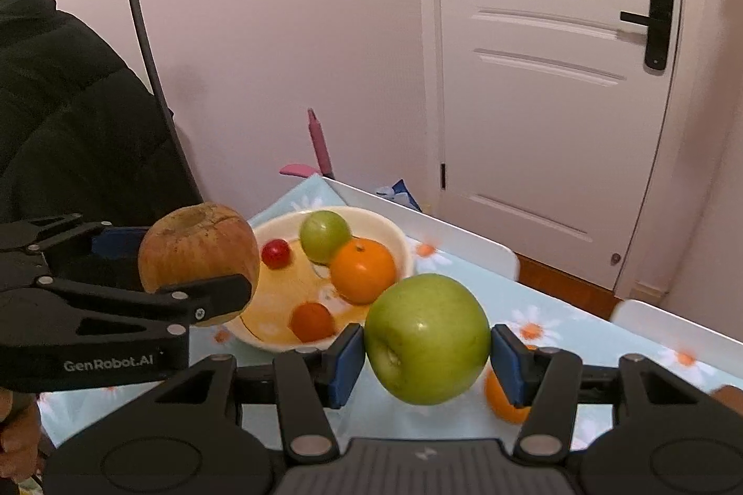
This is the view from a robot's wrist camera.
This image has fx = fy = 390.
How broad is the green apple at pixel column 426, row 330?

approximately 4.3 centimeters

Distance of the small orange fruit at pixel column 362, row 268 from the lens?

approximately 33.1 centimeters

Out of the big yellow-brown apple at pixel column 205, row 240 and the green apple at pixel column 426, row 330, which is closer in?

the green apple

